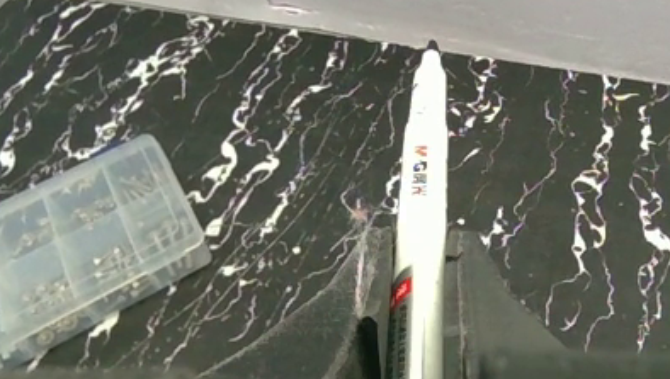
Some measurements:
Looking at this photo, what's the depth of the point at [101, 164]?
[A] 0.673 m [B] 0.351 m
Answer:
[A]
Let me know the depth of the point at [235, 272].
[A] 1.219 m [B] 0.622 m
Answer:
[B]
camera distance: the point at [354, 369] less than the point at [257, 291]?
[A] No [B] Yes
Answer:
[B]
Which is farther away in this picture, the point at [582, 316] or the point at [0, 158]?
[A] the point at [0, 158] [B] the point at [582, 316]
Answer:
[A]
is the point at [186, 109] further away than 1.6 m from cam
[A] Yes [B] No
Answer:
[B]
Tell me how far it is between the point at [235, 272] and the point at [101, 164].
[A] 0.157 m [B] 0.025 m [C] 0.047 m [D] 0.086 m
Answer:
[A]
